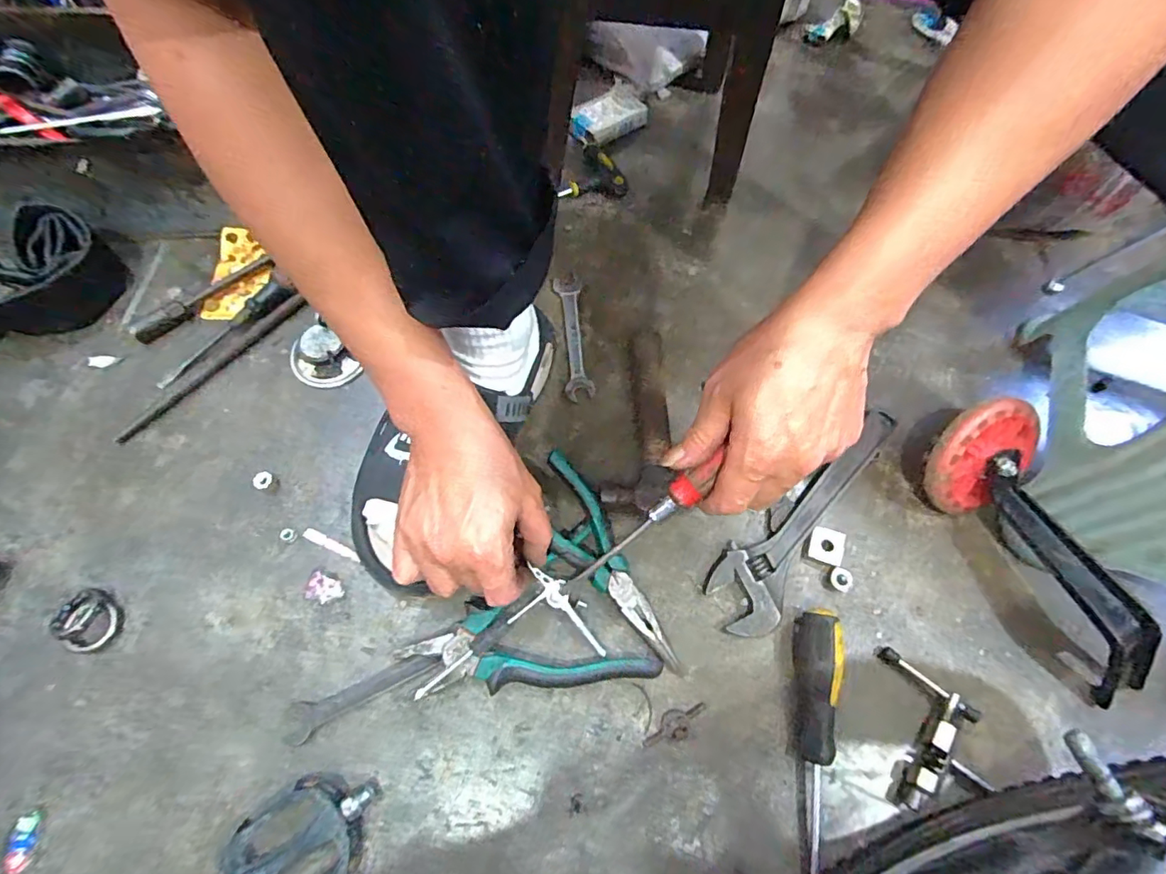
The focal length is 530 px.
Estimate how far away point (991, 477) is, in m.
0.368
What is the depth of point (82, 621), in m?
0.386
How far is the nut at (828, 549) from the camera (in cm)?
43.4
